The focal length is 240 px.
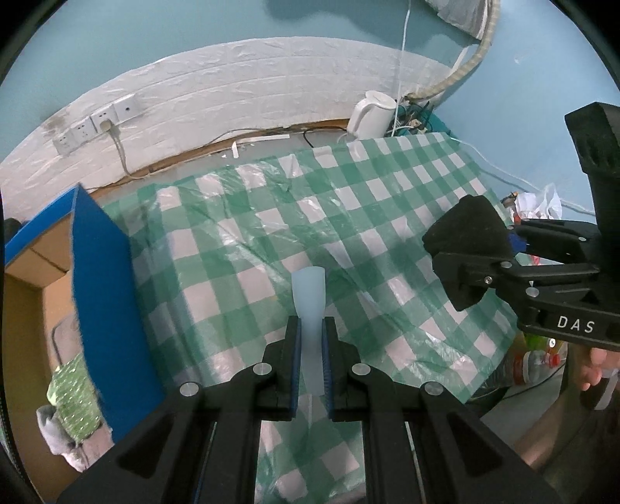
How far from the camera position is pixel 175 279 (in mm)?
214

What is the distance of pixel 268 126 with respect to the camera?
797mm

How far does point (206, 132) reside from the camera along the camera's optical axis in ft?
2.288

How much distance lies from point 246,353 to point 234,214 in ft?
0.509

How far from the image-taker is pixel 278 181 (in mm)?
292

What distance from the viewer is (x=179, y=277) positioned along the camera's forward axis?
0.703 ft

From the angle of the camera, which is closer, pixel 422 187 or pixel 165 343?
pixel 165 343

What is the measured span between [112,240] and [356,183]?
32.3 centimetres

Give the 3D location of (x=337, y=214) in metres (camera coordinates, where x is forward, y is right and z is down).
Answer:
(0.303, 0.038, -0.061)

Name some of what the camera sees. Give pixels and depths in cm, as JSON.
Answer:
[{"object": "blue cardboard box", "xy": [104, 279], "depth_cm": 15.2}, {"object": "white kettle", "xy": [371, 114], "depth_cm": 68.9}, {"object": "green checked table", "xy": [294, 216], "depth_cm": 28.7}, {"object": "pale blue soft strip", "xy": [309, 298], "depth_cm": 12.6}]

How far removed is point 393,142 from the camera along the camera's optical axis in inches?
14.32

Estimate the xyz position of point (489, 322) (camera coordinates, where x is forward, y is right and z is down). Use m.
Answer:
(0.265, 0.264, 0.089)

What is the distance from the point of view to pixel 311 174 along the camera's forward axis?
30.9 cm

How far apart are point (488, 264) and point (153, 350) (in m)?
0.285

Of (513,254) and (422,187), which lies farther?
(422,187)

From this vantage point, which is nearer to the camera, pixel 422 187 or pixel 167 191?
pixel 167 191

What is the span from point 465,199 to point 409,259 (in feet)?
0.637

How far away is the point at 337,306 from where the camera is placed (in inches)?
10.08
